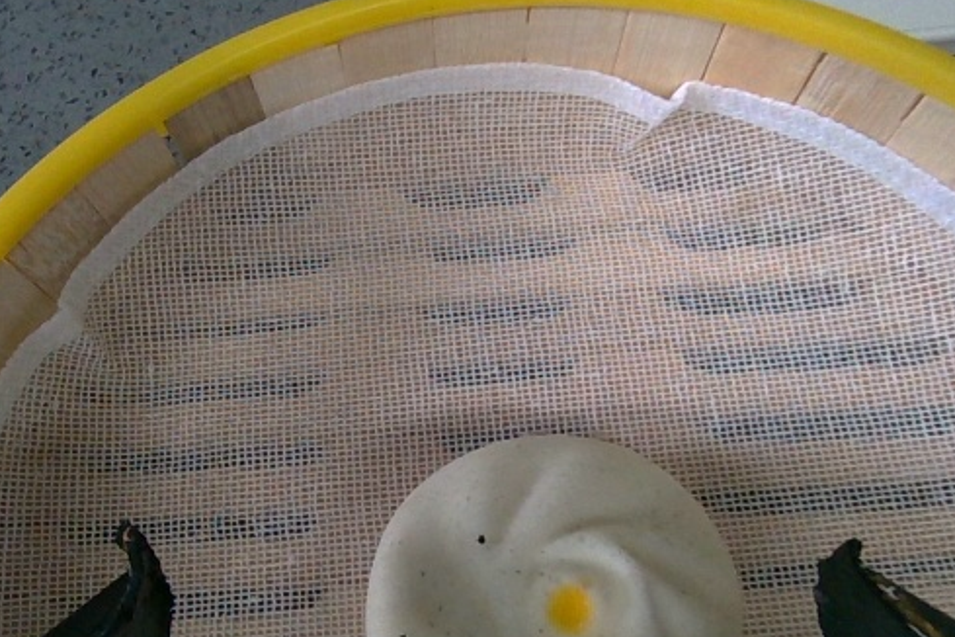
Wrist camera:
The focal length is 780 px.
How far past the fingertips, in the pointing direction, is the steamer basket at (653, 28), in meters? Number only.
0.083
Horizontal alignment with the steamer basket at (653, 28) requires moving which way, left or right?
right
vertical gripper-frame offset to the steamer basket at (653, 28), in meters? Number only. Positive means down.
-0.060
